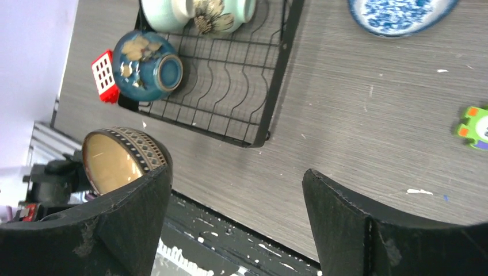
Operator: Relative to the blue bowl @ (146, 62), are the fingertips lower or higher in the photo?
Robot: lower
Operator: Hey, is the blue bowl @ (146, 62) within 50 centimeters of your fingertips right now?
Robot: yes
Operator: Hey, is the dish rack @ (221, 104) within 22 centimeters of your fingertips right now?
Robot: no
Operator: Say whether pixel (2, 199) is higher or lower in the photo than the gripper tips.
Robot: lower
